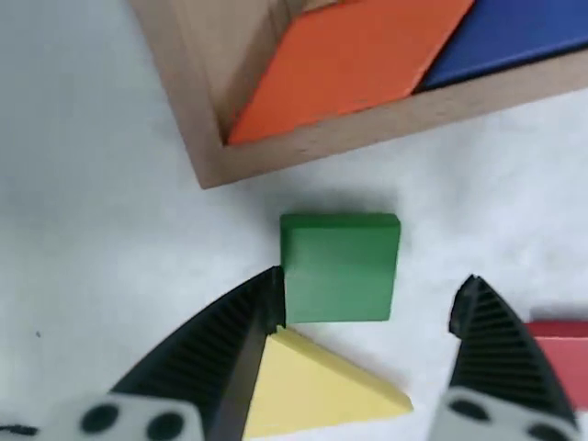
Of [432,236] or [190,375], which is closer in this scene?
[190,375]

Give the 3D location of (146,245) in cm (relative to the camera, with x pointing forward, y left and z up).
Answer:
(12.8, 4.8, -0.8)

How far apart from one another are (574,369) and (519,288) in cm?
3.5

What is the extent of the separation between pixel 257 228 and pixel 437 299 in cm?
6.4

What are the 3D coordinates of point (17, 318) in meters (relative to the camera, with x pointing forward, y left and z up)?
(0.136, 0.094, -0.032)

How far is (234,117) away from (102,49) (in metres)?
0.037

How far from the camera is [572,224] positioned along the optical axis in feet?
0.424

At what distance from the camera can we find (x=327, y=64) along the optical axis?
101mm

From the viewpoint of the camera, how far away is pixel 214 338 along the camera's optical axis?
0.096 m

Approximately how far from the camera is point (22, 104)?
0.111m

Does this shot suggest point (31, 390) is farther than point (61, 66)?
Yes

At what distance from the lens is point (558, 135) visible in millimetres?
119

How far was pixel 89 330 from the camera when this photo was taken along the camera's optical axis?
0.453 feet

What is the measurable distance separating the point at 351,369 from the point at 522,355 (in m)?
0.069

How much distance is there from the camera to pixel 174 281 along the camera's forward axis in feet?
0.434

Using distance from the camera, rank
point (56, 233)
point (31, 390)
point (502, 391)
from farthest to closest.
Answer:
point (31, 390), point (56, 233), point (502, 391)

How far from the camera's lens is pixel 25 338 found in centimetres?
13.9

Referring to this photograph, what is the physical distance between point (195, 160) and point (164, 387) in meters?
0.057

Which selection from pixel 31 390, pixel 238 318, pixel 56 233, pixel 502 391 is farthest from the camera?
pixel 31 390

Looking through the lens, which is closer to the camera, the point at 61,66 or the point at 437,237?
the point at 61,66

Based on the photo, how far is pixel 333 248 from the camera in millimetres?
120

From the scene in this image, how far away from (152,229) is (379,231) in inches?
2.68

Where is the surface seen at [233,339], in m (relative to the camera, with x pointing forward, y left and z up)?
(0.096, 0.016, -0.028)
